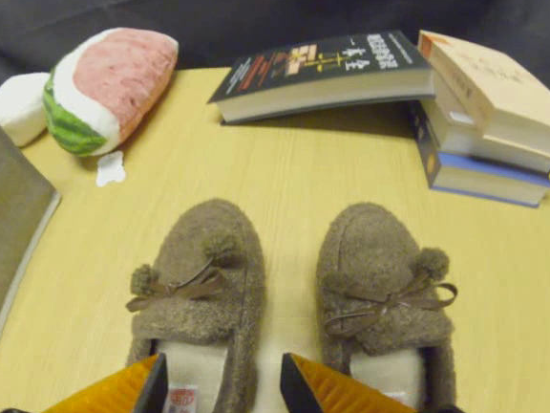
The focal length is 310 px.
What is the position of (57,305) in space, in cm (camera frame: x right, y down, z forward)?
(-19.1, 10.1, 21.0)

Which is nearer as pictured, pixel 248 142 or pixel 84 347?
pixel 84 347

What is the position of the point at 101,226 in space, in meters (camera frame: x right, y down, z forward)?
(-0.176, 0.021, 0.279)

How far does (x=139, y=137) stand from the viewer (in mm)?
391

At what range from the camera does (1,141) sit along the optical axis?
20.1cm

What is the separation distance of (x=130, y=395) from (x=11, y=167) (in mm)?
280

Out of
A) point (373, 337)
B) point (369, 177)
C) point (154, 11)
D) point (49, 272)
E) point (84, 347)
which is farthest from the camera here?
point (154, 11)

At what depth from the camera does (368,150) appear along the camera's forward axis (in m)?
0.35

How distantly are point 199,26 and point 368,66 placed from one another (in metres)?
0.43

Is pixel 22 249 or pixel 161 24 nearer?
pixel 22 249

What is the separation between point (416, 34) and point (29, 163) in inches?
28.81

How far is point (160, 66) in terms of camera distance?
15.91 inches

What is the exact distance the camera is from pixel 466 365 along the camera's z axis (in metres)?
0.17

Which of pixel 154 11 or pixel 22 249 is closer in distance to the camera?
pixel 22 249

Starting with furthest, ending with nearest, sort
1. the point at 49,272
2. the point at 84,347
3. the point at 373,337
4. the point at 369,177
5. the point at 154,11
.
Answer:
the point at 154,11
the point at 369,177
the point at 49,272
the point at 84,347
the point at 373,337

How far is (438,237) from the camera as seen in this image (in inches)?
10.23

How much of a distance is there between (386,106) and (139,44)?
38.1cm

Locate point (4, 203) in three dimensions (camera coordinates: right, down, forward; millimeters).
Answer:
(-265, -9, 216)

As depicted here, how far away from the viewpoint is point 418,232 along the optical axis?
0.867 ft

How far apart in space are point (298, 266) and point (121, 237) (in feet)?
0.55

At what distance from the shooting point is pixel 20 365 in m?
0.16

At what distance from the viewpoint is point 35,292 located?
220 millimetres

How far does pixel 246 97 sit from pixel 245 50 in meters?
0.33
